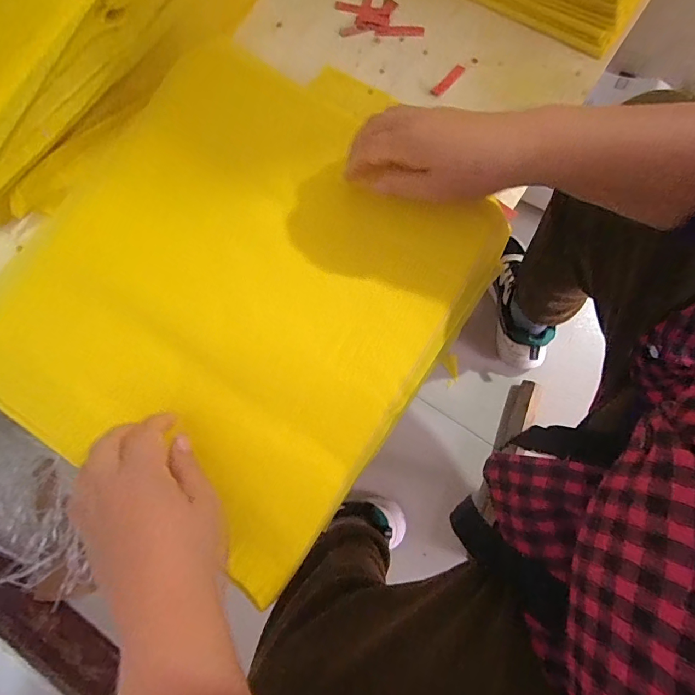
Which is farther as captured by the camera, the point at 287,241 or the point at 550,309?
the point at 550,309

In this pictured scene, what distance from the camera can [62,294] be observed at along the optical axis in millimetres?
343

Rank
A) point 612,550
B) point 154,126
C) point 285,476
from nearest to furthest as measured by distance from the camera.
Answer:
point 612,550, point 285,476, point 154,126

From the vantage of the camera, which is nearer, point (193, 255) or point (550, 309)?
point (193, 255)

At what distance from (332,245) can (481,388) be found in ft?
1.694

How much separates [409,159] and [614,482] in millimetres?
238

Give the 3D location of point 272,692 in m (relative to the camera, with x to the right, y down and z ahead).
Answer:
(-0.051, 0.238, 0.298)

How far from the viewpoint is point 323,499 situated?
30.8 cm

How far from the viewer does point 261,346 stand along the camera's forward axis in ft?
1.075

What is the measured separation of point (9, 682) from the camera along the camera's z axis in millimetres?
546

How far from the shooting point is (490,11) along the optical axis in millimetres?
440

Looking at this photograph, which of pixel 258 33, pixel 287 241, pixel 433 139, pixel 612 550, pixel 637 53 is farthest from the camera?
pixel 637 53

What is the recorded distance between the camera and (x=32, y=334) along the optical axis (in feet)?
1.091

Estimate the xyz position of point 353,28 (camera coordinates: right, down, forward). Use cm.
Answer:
(0.7, -34.2, 43.9)

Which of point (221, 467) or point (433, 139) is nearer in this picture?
point (433, 139)

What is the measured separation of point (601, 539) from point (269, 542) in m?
0.207

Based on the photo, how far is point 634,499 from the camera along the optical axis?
203 millimetres

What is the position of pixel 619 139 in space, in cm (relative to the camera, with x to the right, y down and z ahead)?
(16.9, -13.0, 25.2)

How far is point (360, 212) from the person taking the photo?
0.347 m

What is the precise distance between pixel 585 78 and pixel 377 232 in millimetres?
297

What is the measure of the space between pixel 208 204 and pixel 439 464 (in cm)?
57.8

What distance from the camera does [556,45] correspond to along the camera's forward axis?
1.410 feet

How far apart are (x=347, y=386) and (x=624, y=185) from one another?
23.4 cm
